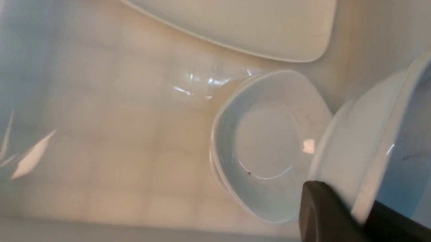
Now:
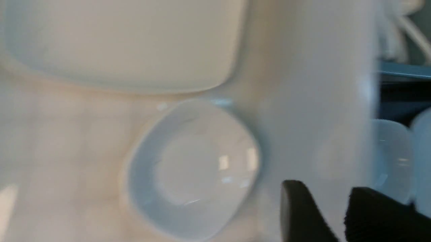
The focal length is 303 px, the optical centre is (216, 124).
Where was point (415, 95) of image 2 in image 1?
out of view
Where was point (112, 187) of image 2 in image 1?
[187, 142]
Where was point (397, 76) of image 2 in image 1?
out of view
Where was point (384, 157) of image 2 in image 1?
out of view
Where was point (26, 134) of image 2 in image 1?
[113, 57]
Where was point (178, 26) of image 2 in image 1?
out of view
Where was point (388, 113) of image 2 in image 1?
out of view
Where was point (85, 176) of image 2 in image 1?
[162, 123]
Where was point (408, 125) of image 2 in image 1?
out of view
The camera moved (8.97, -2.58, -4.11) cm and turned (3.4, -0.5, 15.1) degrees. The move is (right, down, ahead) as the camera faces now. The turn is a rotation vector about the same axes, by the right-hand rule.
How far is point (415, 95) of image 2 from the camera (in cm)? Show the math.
Match in image 1: out of view, so can't triangulate
Estimated depth ≈ 47.0 cm
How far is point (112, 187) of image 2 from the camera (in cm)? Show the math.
Match in image 1: (187, 142)
Lens distortion: small
With the camera's turn undone = (187, 142) rotated by (-3.4, 0.5, -15.1) degrees = (198, 167)
Disparity in x = 198 − 112 = 86 px
Pixels from centre = 198 − 216 = -18 px
Depth = (focal length × move right − pixels from centre × move ahead) / disparity = (303 × 8.97 − (-18) × (-4.11)) / 86 = (2717.91 − 73.98) / 86 = 2643.93 / 86 = 30.7 cm
